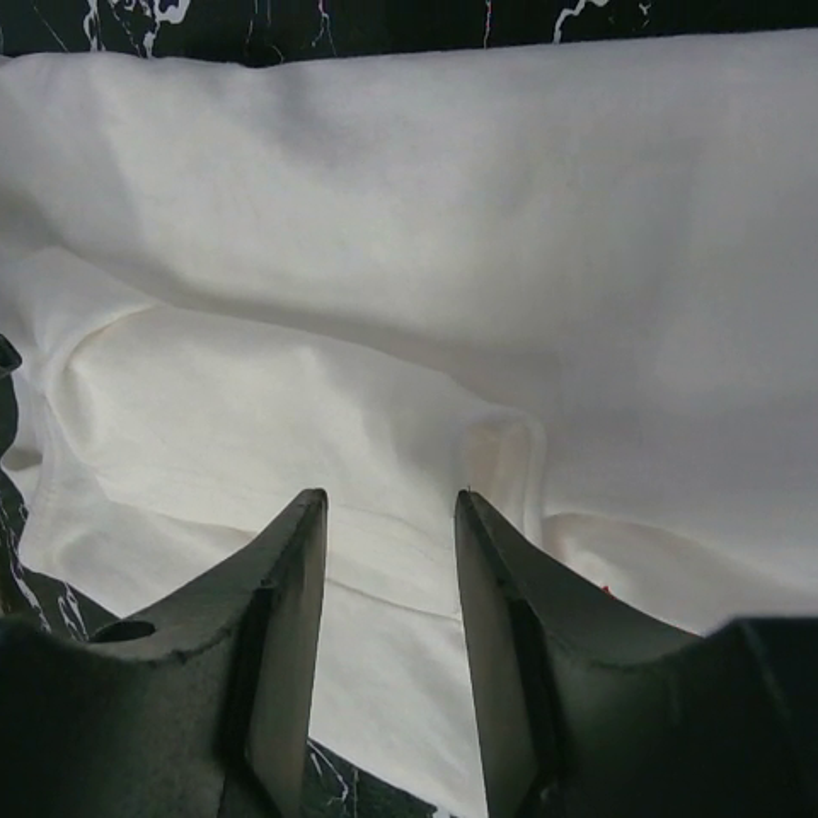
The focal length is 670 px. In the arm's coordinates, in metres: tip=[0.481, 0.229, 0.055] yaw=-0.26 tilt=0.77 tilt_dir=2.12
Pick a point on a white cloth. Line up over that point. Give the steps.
White cloth: pixel (612, 285)
Spot straight below the gripper: (435, 470)
Gap right in the picture ≈ 0.036 m
Gap up in the picture ≈ 0.048 m
Picture right, in the arm's axes = (cos(yaw), sin(yaw)) = (cos(-0.26), sin(-0.26)) = (0.966, -0.257)
Picture up, in the arm's axes = (-sin(yaw), cos(yaw)) = (0.257, 0.966)
Move = gap right × picture right + gap up × picture up = 0.036 × (0.966, -0.257) + 0.048 × (0.257, 0.966) = (0.047, 0.037) m
Goal = tip + move = (0.481, 0.229) + (0.047, 0.037) = (0.528, 0.266) m
Distance to move = √(0.047² + 0.037²) = 0.060 m
Lined up already (within 0.02 m)? 0.060 ≥ 0.02, so no
